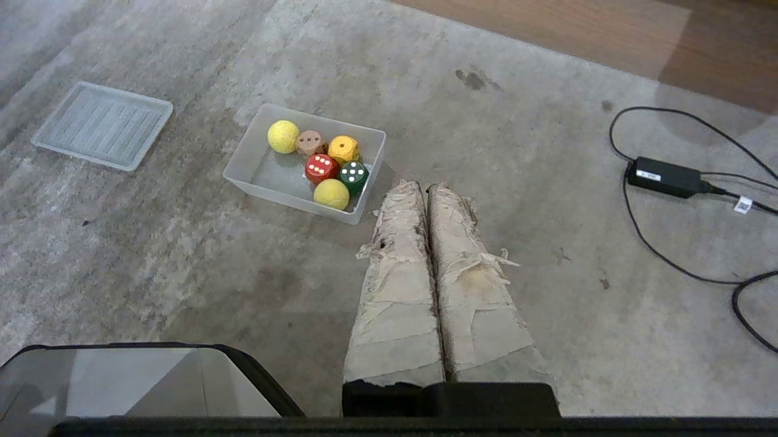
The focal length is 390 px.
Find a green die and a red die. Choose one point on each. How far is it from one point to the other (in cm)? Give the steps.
Green die: at (352, 175), depth ≈ 72.3 cm
Red die: at (323, 167), depth ≈ 73.5 cm
Difference in the image plane ≈ 5.9 cm
Depth difference = 73.5 - 72.3 = 1.2 cm
Total distance = √(difference in the image plane² + depth difference²) = √(5.9² + 1.2²) = 6.0 cm
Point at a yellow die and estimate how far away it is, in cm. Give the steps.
Location: (344, 146)
Edge pixels: (327, 152), (358, 148)
Apparent span = √((358 - 327)² + (152 - 148)²) = 31 px
Physical span ≈ 5.9 cm
Depth = focal length · physical span / apparent span = 390 · 5.9 / 31 = 74.2 cm
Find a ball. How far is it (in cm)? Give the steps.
Location: (282, 132)
Edge pixels: (278, 151), (287, 120)
Apparent span = √((287 - 278)² + (151 - 120)²) = 32 px
Physical span ≈ 6.5 cm
Depth = focal length · physical span / apparent span = 390 · 6.5 / 32 = 79.2 cm
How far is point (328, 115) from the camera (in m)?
0.845
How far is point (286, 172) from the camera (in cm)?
79.6
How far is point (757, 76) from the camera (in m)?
0.824
